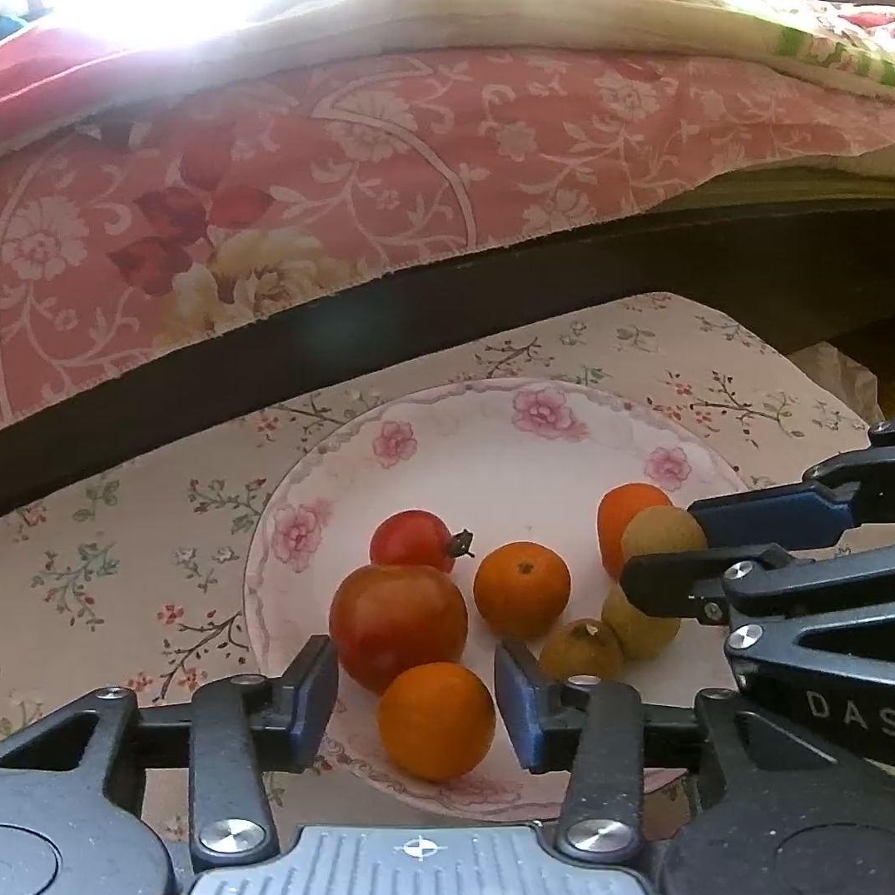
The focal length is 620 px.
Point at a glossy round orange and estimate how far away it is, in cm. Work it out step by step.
Pixel: (520, 586)
Edges: (474, 583), (568, 597)
Size in the image = √((568 - 474)² + (597 - 583)²) = 95 px
True size ≈ 3.2 cm
Distance from the camera = focal length × true size / size in the image = 620 × 3.2 / 95 = 20.9 cm
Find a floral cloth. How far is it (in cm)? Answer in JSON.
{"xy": [113, 579], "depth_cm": 24.6}
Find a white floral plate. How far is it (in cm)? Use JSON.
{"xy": [511, 459], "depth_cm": 26.0}
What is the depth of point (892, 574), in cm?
8.9
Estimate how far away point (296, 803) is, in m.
0.178
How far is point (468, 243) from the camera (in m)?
0.303
